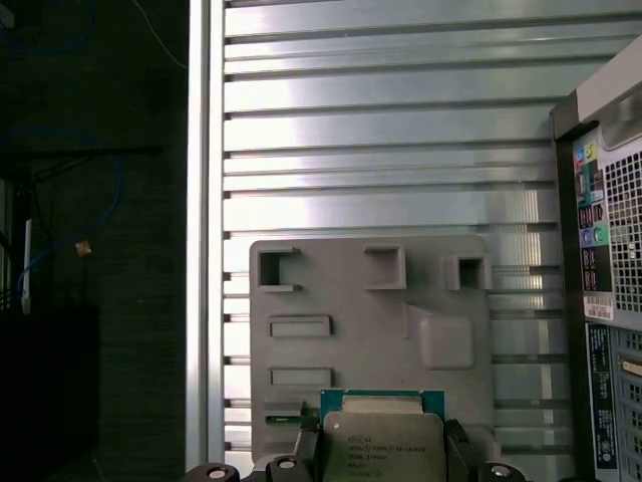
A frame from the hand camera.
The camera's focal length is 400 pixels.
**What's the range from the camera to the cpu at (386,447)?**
12.6 centimeters

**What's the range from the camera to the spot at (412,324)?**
32.1 centimeters

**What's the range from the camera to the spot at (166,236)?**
126.3 centimeters

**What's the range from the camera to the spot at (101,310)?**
125.9 centimeters

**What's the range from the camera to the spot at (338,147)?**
38.5 centimeters

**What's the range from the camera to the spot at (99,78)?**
131.6 centimeters

